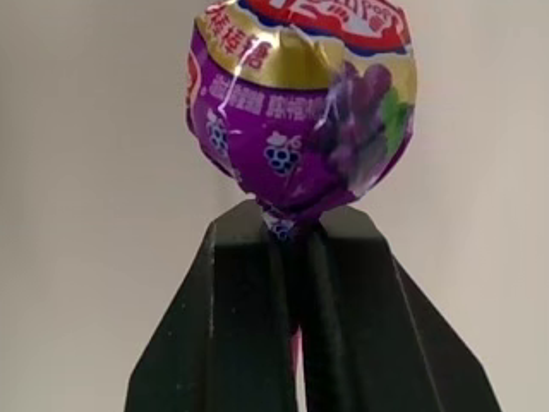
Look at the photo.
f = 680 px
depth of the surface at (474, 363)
roughly 70 mm
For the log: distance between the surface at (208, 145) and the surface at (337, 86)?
roughly 16 mm
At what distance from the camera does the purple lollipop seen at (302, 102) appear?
roughly 73 mm
